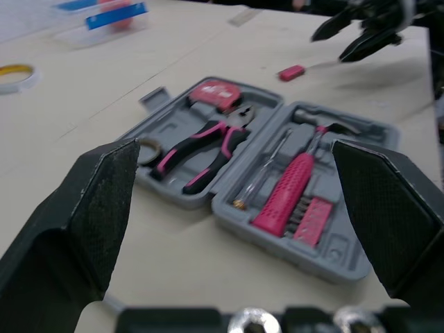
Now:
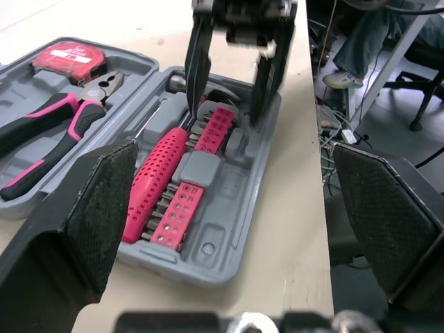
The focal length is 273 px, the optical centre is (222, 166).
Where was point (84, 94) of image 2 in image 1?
[229, 122]
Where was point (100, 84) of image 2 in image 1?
[239, 114]
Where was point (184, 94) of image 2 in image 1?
[308, 125]
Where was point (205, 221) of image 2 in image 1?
[331, 232]
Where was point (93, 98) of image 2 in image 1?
[235, 125]
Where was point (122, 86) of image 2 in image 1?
[257, 116]
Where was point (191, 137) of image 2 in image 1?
[317, 161]
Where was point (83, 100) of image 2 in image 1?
[229, 127]
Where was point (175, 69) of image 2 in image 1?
[299, 104]
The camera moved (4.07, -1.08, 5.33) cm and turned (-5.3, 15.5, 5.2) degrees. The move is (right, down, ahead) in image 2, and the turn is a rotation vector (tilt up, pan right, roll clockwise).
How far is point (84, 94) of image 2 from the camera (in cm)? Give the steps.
Match in image 1: (229, 122)
Lens distortion: small
Corrected for the turn = (229, 122) rotated by (5.3, -15.5, -5.2) degrees = (148, 97)
Disparity in x = 148 - 84 = 64 px
Pixels from centre = 148 - 222 = -74 px
Depth = (focal length * move right - pixels from centre * move ahead) / disparity = (273 * 4.07 - (-74) * 5.33) / 64 = (1111.11 - (-394.42)) / 64 = 1505.53 / 64 = 23.5 cm
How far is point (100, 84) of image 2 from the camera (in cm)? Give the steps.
Match in image 1: (239, 114)
Lens distortion: small
Corrected for the turn = (239, 114) rotated by (5.3, -15.5, -5.2) degrees = (158, 88)
Disparity in x = 158 - 100 = 58 px
Pixels from centre = 158 - 222 = -64 px
Depth = (focal length * move right - pixels from centre * move ahead) / disparity = (273 * 4.07 - (-64) * 5.33) / 58 = (1111.11 - (-341.12)) / 58 = 1452.23 / 58 = 25.0 cm
